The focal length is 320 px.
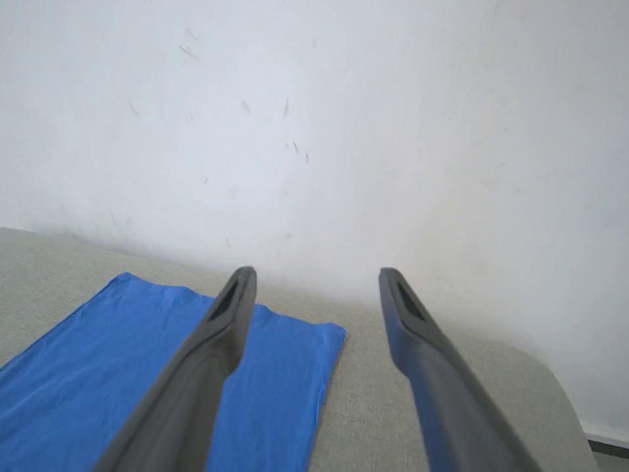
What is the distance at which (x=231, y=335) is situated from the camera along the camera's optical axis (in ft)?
0.27

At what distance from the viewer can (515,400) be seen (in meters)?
0.39

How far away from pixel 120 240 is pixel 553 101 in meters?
0.81

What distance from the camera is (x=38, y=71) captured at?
54.2 centimetres

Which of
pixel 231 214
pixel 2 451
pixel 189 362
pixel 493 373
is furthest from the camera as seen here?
pixel 231 214

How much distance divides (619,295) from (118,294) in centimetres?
73.9

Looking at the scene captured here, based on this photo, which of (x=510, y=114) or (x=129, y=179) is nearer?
(x=510, y=114)

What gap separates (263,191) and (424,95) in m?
0.28

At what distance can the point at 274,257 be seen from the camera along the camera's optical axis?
606 millimetres

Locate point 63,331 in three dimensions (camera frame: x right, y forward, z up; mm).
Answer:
(-330, 420, -126)

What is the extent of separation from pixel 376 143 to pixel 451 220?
6.16 inches

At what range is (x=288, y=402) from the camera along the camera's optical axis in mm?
358

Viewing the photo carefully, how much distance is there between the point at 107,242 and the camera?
2.424ft

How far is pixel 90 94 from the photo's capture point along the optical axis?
53.4 cm

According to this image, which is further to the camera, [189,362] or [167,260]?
[167,260]

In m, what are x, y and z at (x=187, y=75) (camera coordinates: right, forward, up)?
(-0.186, 0.468, 0.234)

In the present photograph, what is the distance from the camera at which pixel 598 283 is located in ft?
1.47

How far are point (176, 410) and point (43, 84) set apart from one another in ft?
2.40

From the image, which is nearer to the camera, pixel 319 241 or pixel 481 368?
pixel 481 368

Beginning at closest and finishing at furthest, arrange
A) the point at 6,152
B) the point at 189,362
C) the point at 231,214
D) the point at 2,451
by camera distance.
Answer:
the point at 189,362 → the point at 2,451 → the point at 231,214 → the point at 6,152

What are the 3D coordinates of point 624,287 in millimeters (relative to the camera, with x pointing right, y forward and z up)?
(443, 439, -74)

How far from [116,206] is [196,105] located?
0.32 metres

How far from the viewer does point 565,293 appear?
0.47 meters
